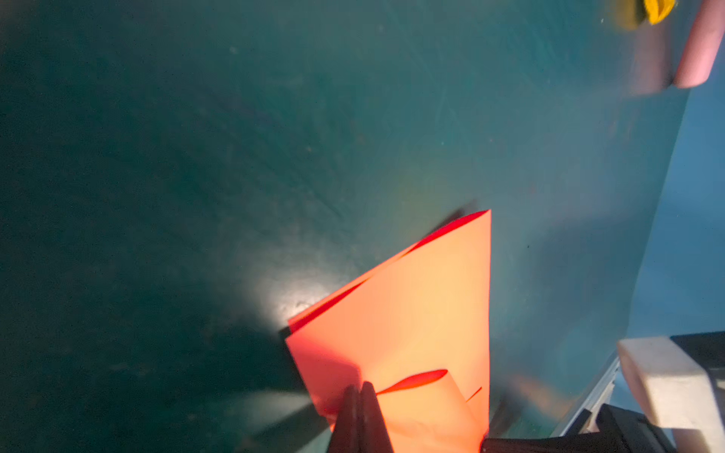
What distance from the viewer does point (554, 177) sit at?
0.517 feet

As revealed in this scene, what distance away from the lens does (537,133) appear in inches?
5.34

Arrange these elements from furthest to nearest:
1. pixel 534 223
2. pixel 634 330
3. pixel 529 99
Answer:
pixel 634 330 → pixel 534 223 → pixel 529 99

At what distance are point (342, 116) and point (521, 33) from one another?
9.8 cm

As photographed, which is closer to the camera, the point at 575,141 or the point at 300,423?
the point at 300,423

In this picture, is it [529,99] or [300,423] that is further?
[529,99]

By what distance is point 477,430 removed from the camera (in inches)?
6.56

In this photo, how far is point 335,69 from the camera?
6.9cm

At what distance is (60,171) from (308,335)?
6.5cm

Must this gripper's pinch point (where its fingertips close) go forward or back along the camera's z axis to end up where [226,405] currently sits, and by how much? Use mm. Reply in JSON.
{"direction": "back", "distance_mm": 23}

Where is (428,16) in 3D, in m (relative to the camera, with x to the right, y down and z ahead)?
(0.022, -0.066, 0.082)

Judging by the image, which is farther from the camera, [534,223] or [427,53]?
[534,223]

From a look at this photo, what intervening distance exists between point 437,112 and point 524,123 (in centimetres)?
6.5

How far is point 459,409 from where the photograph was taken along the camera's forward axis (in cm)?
14.1

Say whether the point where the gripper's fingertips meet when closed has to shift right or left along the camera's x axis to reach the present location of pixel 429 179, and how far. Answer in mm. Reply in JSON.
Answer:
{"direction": "right", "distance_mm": 27}

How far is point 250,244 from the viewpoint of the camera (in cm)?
6.6

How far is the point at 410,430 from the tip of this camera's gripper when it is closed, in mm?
48

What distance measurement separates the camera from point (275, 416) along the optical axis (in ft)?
0.264

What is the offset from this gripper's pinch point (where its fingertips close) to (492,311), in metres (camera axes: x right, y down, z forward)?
(0.078, -0.010, 0.054)

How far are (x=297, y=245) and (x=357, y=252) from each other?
0.021 m

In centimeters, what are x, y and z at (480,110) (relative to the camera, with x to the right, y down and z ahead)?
(5.1, -4.9, 10.6)

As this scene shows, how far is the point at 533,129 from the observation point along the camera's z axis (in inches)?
5.21

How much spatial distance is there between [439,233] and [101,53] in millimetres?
103

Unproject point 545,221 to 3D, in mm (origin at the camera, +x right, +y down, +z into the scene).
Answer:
(120, -9, 164)

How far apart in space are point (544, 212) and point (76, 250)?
0.206m

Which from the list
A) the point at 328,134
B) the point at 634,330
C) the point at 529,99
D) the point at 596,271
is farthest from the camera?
the point at 634,330

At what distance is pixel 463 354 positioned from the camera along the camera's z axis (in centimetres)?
13.6
